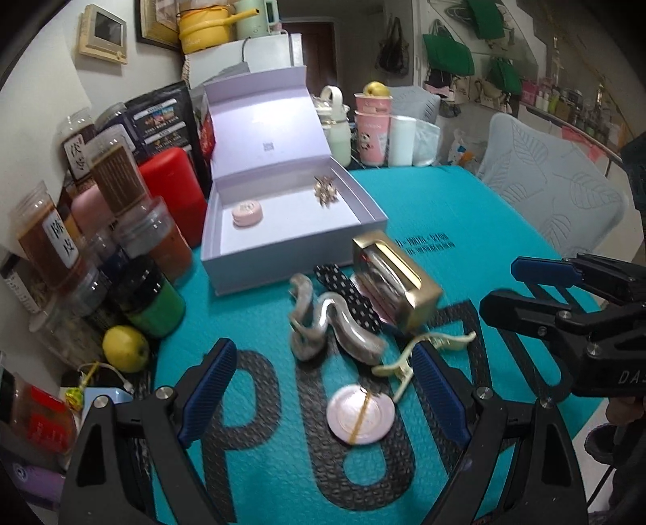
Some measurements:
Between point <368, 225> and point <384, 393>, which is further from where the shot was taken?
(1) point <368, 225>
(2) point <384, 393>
1
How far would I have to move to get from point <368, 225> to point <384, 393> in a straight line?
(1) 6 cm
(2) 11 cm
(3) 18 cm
3
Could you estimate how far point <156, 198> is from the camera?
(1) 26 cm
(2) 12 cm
1
